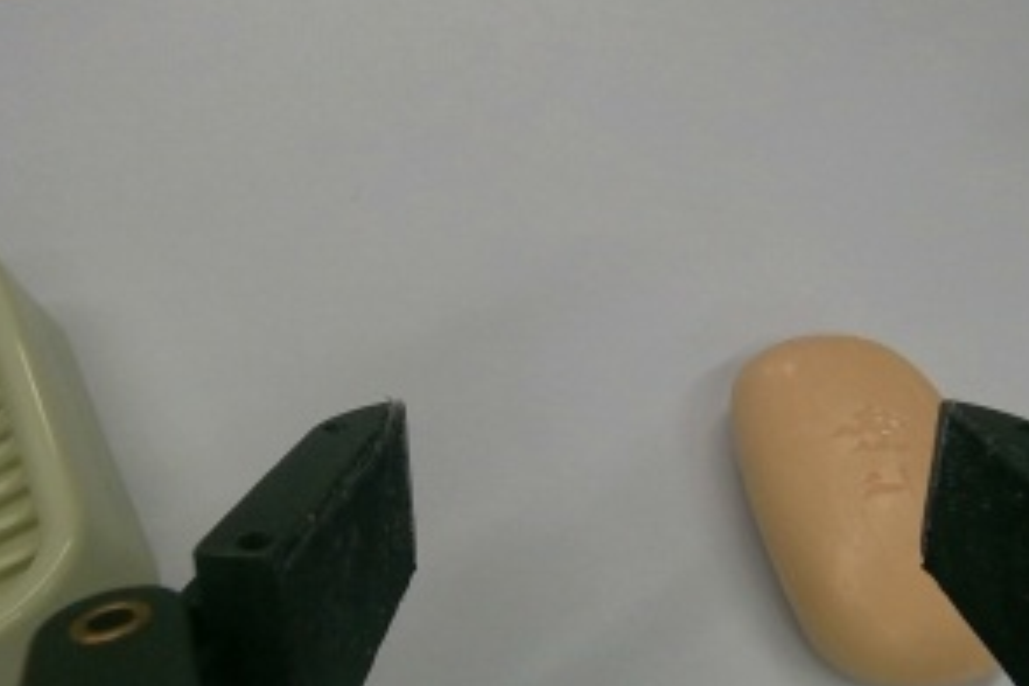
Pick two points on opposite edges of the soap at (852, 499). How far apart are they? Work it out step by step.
Actual span ≈ 8.5 cm
Edges: (819, 337), (891, 683)
Span in the image = √((891 − 819)² + (683 − 337)²) = 353 px
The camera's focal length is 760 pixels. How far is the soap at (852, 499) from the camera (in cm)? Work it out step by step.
Distance = focal length × actual span / span in the image = 760 × 8.5 / 353 = 18.3 cm
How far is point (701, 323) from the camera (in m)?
0.23
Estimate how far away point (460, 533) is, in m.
0.18
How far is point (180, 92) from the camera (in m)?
0.28
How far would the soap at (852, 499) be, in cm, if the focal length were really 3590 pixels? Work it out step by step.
Distance = focal length × actual span / span in the image = 3590 × 8.5 / 353 = 86.4 cm
